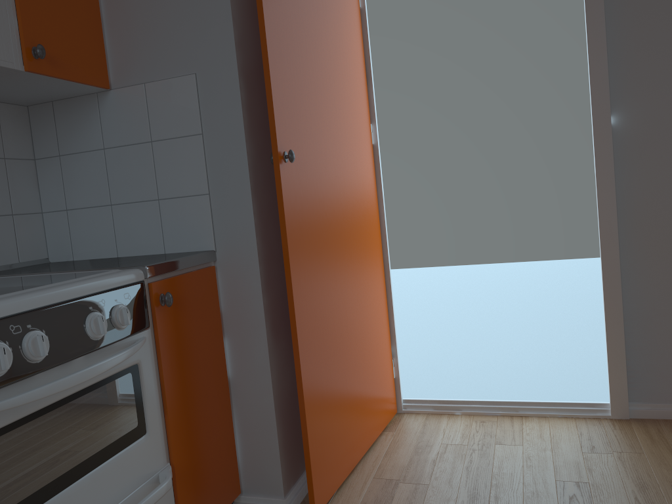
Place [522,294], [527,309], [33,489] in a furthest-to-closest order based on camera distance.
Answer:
[522,294] → [527,309] → [33,489]

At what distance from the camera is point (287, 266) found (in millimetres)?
1745

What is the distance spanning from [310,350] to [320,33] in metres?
1.11

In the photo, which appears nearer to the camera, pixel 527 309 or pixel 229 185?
pixel 229 185

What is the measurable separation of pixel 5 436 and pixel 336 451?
3.78 feet

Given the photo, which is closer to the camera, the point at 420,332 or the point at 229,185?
the point at 229,185

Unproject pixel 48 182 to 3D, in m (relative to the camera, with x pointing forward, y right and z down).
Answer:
(2.02, -0.94, -0.22)

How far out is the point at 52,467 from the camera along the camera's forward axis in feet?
3.84

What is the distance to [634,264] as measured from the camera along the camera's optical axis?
2.28m

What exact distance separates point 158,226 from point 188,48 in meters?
0.57

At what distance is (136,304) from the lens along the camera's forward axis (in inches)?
56.8

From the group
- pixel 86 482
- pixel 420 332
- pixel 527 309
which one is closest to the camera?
pixel 86 482

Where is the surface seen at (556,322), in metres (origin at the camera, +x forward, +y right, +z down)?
(8.36, 3.41, 1.11)

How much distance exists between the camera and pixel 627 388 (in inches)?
90.6

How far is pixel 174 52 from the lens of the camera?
1.81 metres

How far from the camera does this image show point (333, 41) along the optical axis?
217 cm

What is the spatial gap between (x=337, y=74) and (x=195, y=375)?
3.99 feet

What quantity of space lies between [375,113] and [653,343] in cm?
145

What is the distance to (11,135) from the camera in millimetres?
1947

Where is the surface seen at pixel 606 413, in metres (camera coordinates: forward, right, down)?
(2.35, 1.16, 0.68)

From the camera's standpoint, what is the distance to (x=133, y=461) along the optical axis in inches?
55.0

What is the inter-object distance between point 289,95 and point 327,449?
114cm

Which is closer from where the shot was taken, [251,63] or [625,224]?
[251,63]
